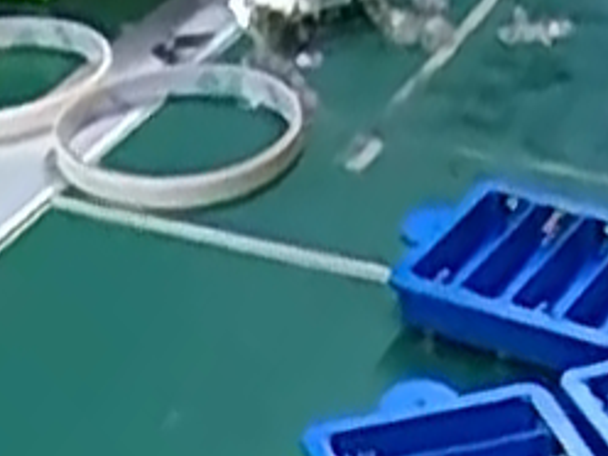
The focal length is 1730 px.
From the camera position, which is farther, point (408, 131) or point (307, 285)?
point (408, 131)

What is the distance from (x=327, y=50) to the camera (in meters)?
0.627

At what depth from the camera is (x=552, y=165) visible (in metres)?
0.564

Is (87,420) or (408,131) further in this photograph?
(408,131)

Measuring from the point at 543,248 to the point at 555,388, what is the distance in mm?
82

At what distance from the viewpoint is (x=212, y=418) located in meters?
0.473

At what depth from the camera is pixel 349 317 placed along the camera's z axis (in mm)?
490

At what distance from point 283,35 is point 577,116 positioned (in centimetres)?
11.6

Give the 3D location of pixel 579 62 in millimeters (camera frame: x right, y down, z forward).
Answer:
(98, -59, 618)

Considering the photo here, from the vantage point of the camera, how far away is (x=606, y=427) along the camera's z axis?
0.418 metres

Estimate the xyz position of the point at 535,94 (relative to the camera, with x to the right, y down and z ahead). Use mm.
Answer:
(81, -46, 603)

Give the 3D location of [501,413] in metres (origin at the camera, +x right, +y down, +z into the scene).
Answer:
(0.049, 0.046, 0.426)

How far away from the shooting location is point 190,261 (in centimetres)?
52.8

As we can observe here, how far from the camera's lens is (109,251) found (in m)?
0.533

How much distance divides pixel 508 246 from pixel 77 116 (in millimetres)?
155

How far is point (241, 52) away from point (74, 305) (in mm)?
145

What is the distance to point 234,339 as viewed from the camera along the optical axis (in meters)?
0.495

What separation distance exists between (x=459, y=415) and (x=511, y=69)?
0.725 ft

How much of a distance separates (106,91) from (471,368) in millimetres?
190

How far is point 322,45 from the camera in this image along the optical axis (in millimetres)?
630
